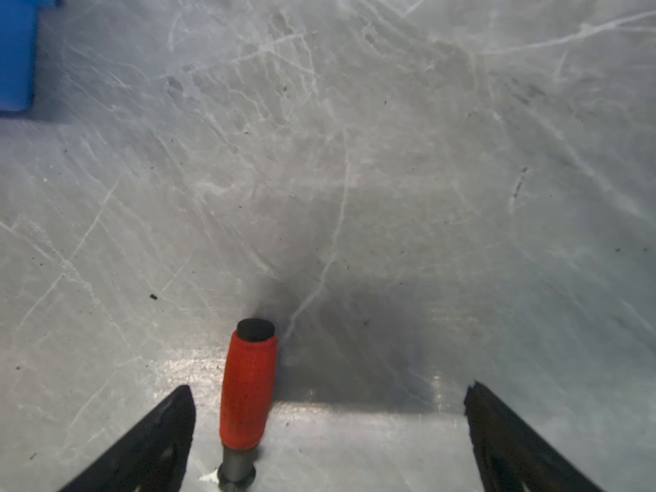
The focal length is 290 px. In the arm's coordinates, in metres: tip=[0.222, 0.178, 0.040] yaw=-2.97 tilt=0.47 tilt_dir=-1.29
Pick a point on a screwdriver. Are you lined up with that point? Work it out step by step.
Screwdriver: pixel (248, 387)
Where the gripper would land: (332, 362)
Error right in the image ≈ -0.031 m
Error up in the image ≈ -0.002 m
Image right, in the arm's axes = (cos(yaw), sin(yaw)) = (cos(-2.97), sin(-2.97)) = (-0.985, -0.171)
Image up, in the arm's axes = (-sin(yaw), cos(yaw)) = (0.171, -0.985)
Move = error right × image right + error up × image up = -0.031 × (-0.985, -0.171) + (-0.002) × (0.171, -0.985) = (0.030, 0.007) m
Goal = tip + move = (0.222, 0.178) + (0.030, 0.007) = (0.252, 0.185) m
Length of the move = √(0.030² + 0.007²) = 0.031 m
Lined up (within 0.02 m)? 0.031 ≥ 0.02, so no
